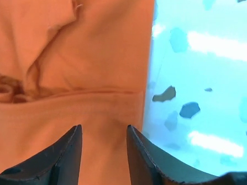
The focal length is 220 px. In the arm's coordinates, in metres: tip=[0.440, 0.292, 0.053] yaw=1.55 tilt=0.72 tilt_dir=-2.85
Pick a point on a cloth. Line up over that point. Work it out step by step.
Cloth: at (35, 52)
Where the gripper would land: (112, 120)
Offset right in the picture: about -0.054 m
Offset up in the picture: about 0.054 m
Picture right, in the arm's axes = (cos(yaw), sin(yaw)) = (cos(1.55), sin(1.55)) = (0.021, 1.000)
Picture up, in the arm's axes = (-sin(yaw), cos(yaw)) = (-1.000, 0.021)
Move = offset right * picture right + offset up * picture up = -0.054 * (0.021, 1.000) + 0.054 * (-1.000, 0.021) = (-0.055, -0.053) m
Target = tip + move = (0.440, 0.292) + (-0.055, -0.053) = (0.385, 0.239) m
Distance to move = sqrt((-0.055)^2 + (-0.053)^2) = 0.076 m
Lined up already (within 0.02 m)? 0.076 >= 0.02, so no
